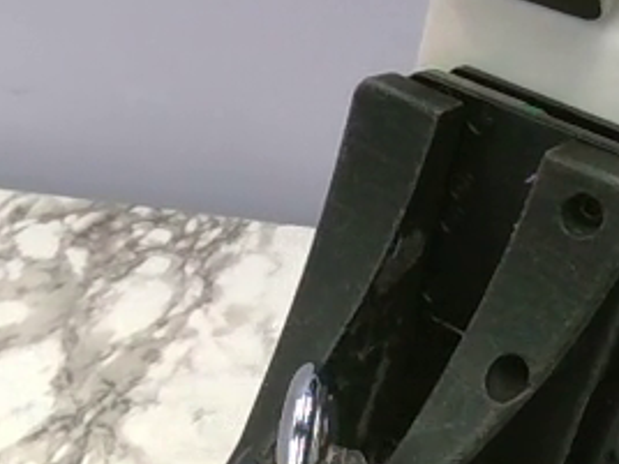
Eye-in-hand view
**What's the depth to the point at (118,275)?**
Depth: 28.7 inches.

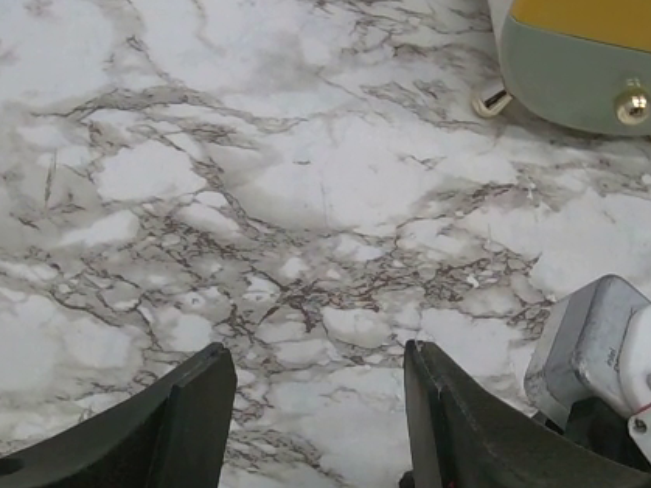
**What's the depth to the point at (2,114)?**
Depth: 13.6 inches.

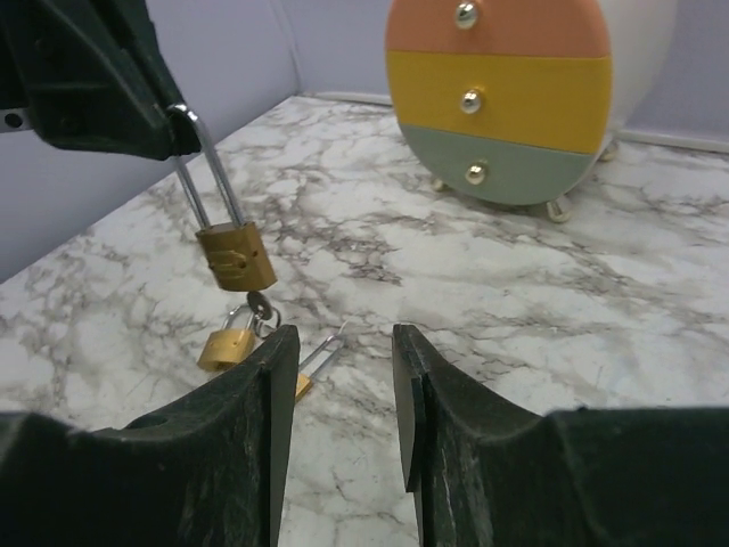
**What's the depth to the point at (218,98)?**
Depth: 33.6 inches.

